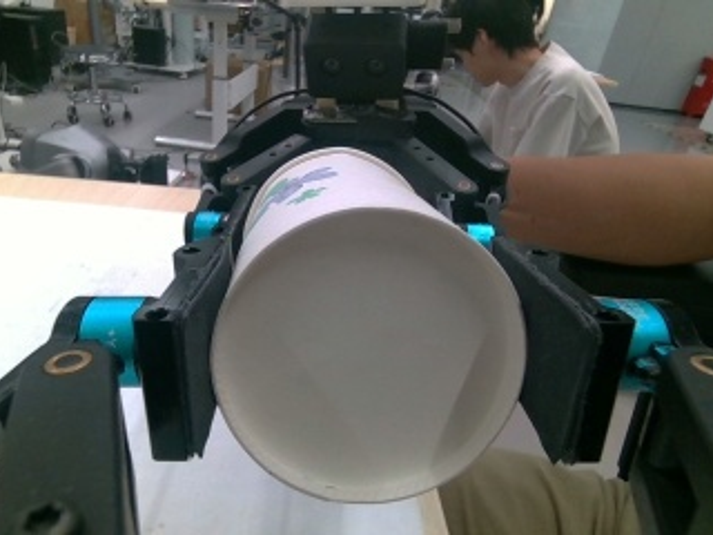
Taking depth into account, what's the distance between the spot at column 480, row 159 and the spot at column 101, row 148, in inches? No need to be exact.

76 in.

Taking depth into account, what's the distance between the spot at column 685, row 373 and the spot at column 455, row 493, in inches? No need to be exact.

12 in.

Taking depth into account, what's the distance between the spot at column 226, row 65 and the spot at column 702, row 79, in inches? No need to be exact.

171 in.

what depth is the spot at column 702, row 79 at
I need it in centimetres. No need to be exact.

455 cm.

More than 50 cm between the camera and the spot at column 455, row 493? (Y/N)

N.

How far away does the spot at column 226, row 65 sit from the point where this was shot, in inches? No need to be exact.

96 in.

